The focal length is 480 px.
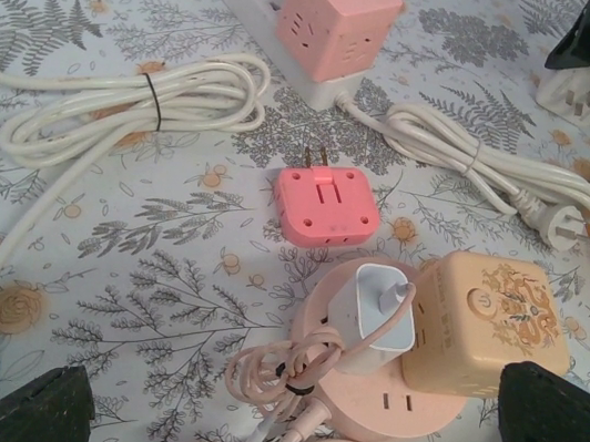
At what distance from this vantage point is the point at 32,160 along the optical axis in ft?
0.93

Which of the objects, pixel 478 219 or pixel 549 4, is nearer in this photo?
pixel 478 219

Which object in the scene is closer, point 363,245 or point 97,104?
point 97,104

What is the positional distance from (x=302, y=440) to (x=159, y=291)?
0.365 feet

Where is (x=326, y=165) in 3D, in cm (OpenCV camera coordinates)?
(2.2, -4.0, 34.8)

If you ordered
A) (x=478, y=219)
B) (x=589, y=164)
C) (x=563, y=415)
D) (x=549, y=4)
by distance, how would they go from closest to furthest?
(x=563, y=415) → (x=478, y=219) → (x=589, y=164) → (x=549, y=4)

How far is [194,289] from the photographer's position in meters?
0.28

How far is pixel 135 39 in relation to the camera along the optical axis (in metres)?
0.37

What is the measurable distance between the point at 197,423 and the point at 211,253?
0.321 feet

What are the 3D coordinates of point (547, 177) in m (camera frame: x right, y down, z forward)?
(0.182, -0.031, 0.349)

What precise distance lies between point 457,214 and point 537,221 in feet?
0.20

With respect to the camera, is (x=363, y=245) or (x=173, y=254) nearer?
(x=173, y=254)

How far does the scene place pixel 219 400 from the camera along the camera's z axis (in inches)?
9.86

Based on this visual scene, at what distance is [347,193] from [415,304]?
106mm

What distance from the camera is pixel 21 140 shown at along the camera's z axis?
0.887ft

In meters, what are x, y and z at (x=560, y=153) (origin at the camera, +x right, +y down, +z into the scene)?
(0.242, -0.062, 0.441)

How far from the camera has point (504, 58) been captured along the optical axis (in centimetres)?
50.1

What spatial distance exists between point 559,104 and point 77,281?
0.45m

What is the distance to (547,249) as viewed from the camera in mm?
373

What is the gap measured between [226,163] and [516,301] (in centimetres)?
20.1

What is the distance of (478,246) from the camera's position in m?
0.35

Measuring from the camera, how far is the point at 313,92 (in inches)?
14.58

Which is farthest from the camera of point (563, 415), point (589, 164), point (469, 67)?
point (469, 67)
